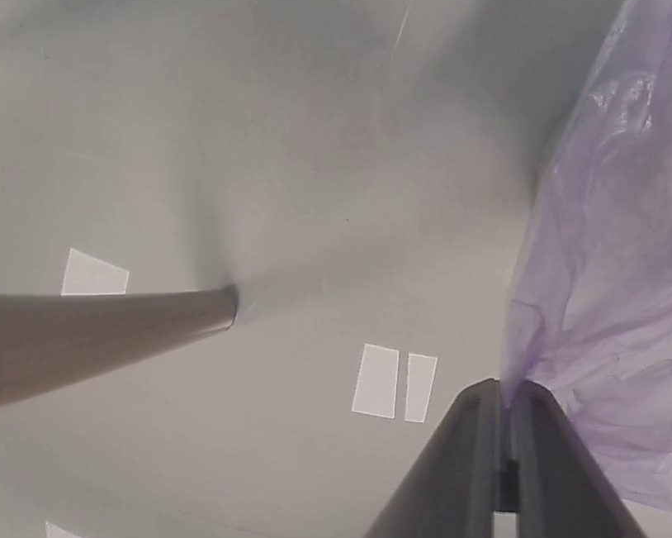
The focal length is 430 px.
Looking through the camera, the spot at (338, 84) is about 29.8 cm away.
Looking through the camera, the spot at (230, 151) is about 30.5 cm away.
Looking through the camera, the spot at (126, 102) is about 30.9 cm away.
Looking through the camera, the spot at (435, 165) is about 29.6 cm away.
